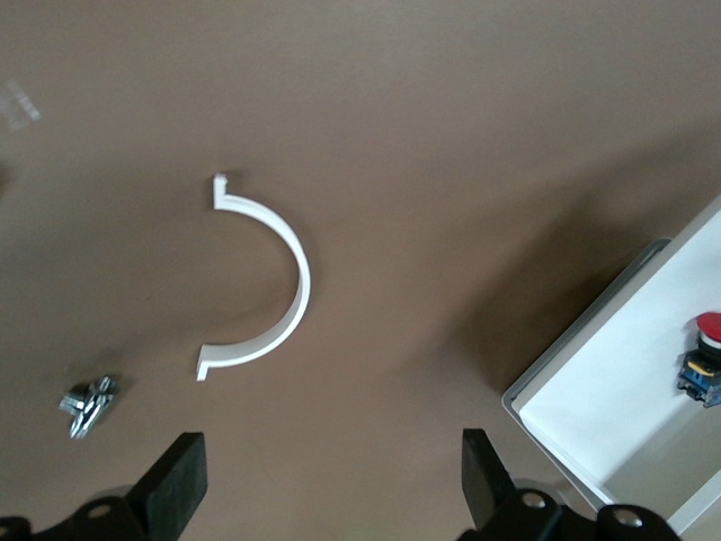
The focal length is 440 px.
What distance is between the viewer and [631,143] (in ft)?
1.532

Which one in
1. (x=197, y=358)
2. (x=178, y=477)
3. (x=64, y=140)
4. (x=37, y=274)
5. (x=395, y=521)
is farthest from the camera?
(x=395, y=521)

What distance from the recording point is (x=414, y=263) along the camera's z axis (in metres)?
0.451

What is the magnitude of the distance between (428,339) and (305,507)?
264mm

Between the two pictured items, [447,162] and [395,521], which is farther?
[395,521]

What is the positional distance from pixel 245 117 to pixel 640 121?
0.406 m

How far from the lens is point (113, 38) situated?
31.4 cm

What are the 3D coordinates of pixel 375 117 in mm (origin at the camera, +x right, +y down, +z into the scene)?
(10, -139, 385)

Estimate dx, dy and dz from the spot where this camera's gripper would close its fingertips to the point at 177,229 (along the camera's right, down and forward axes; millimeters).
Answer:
(-151, -102, 211)

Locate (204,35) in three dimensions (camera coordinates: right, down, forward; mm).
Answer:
(-121, -182, 329)

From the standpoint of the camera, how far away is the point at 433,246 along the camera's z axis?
0.449m

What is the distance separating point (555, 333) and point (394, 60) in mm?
373

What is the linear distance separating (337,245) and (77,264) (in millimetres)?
224

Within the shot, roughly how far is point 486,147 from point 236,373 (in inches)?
13.23

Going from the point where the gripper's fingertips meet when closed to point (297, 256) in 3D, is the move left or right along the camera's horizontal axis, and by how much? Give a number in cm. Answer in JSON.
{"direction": "left", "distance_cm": 4.9}

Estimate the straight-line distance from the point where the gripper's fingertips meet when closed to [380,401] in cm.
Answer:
35.4

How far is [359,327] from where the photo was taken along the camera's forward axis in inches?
18.18

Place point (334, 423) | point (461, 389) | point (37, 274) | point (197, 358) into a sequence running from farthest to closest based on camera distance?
point (461, 389), point (334, 423), point (197, 358), point (37, 274)

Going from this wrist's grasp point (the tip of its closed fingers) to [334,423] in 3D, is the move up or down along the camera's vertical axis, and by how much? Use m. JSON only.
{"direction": "down", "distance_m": 0.107}

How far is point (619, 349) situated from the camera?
1.422ft

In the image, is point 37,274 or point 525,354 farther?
point 525,354

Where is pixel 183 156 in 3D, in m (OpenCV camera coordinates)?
(-0.148, -0.098, 0.356)

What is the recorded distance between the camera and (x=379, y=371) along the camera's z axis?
491mm

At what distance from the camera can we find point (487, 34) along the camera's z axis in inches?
15.11

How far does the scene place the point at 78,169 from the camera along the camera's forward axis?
339mm

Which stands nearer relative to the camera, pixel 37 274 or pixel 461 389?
pixel 37 274

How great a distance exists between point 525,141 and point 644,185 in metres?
0.173
